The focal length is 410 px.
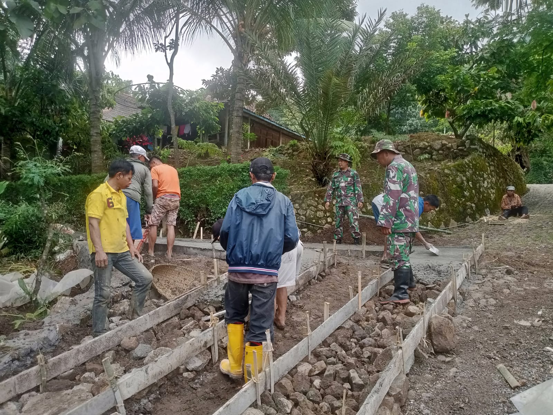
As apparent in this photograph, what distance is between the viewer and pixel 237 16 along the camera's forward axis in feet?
32.8

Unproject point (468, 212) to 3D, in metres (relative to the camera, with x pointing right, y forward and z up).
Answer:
(5.06, 10.66, -0.13)

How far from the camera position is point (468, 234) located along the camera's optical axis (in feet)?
29.2

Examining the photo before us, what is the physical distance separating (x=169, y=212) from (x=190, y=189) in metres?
2.84

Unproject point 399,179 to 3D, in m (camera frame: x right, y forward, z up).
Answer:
(1.34, 4.43, 0.30)

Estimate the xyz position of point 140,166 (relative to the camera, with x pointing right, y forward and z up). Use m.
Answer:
(-1.78, 5.30, 0.53)

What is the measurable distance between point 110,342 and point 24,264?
12.7 feet

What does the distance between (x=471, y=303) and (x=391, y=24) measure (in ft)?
49.0

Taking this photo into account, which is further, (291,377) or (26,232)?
(26,232)

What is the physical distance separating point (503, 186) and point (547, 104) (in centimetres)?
389

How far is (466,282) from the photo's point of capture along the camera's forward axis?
5238 millimetres

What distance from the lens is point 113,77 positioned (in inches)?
729

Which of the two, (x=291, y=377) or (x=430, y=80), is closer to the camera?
(x=291, y=377)

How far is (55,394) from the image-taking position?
2.79 metres

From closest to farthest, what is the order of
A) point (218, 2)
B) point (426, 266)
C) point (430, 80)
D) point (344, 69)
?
point (426, 266) < point (344, 69) < point (218, 2) < point (430, 80)

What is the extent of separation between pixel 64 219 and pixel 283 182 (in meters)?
4.47

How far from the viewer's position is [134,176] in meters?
5.27

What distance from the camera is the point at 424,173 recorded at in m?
10.1

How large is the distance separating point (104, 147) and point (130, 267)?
10.7 metres

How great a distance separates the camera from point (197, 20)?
11.0m

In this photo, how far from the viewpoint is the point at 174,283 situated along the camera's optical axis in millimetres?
5043

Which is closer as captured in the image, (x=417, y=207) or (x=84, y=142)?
(x=417, y=207)

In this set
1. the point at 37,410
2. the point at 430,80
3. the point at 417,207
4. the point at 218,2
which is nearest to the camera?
the point at 37,410
